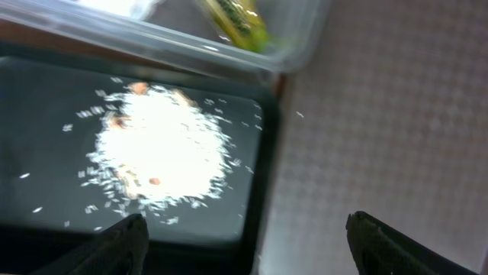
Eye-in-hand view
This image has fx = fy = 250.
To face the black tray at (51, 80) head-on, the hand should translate 7 inches left and 1 inch up.
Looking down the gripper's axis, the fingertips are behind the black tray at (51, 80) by 6 inches.
